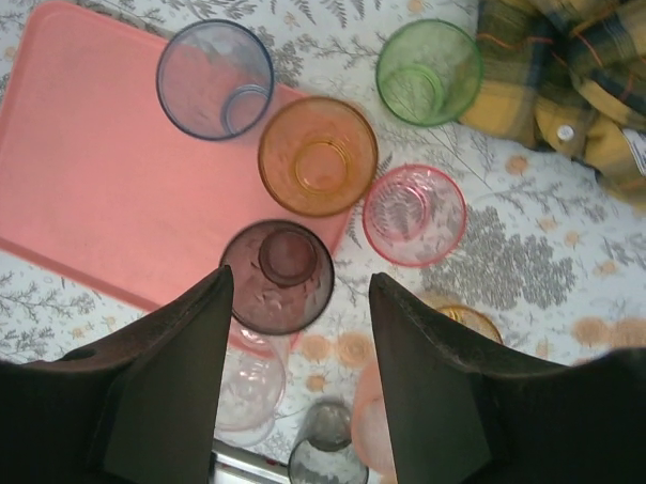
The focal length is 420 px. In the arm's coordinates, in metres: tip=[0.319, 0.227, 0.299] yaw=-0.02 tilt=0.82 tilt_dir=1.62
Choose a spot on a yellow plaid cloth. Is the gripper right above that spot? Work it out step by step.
Yellow plaid cloth: pixel (560, 67)
Spot straight below the gripper: (320, 241)
Error right in the image ≈ 0.209 m
Error up in the image ≈ 0.148 m
Image right, in the arm's axes = (cos(yaw), sin(yaw)) = (cos(-0.02), sin(-0.02)) = (1.000, -0.020)
Image up, in the arm's axes = (-sin(yaw), cos(yaw)) = (0.020, 1.000)
Move = error right * image right + error up * image up = 0.209 * (1.000, -0.020) + 0.148 * (0.020, 1.000) = (0.212, 0.144) m
Goal = tip + move = (0.319, 0.227) + (0.212, 0.144) = (0.531, 0.371) m
Length of the move = sqrt(0.212^2 + 0.144^2) = 0.256 m
Lined up (within 0.02 m)? 0.256 >= 0.02, so no
